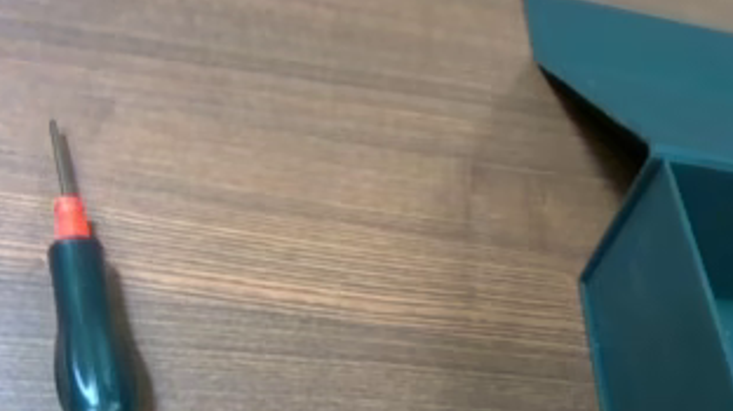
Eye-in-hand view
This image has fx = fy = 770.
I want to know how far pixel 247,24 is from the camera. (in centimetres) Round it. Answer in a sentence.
Measured from the camera, pixel 247,24 is 41 centimetres away.
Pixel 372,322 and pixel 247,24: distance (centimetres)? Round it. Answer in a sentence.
Going straight from pixel 372,322 to pixel 247,24 covers 19 centimetres.
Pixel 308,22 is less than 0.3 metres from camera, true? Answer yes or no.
No
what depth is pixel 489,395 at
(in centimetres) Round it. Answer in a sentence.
Looking through the camera, pixel 489,395 is about 28 centimetres away.
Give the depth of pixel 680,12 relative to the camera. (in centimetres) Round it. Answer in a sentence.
Seen from the camera, pixel 680,12 lies at a depth of 52 centimetres.
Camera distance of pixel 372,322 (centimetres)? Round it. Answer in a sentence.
In camera coordinates, pixel 372,322 has a depth of 30 centimetres.
